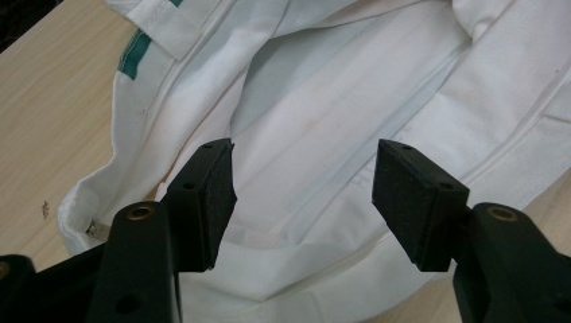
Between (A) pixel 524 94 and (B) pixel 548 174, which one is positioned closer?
(B) pixel 548 174

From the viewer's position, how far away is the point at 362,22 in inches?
9.39

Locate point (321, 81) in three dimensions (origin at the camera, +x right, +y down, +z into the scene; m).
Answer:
(0.027, -0.062, 0.225)

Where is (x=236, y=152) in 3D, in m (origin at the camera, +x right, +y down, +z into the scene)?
(-0.036, -0.006, 0.216)

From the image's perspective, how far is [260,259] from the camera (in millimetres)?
150

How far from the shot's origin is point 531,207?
0.165m

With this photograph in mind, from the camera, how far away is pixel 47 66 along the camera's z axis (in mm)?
301

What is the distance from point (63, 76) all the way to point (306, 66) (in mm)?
246

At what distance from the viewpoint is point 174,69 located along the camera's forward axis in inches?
7.06

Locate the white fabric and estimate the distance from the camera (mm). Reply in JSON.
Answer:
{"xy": [323, 121], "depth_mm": 210}

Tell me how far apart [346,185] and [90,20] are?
1.099 ft

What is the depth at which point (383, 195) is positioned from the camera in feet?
0.343

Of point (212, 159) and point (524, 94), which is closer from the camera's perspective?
point (212, 159)

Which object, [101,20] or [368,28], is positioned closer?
[368,28]

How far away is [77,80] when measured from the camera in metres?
0.284

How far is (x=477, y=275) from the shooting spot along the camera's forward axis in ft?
0.218

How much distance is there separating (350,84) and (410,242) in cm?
15.6
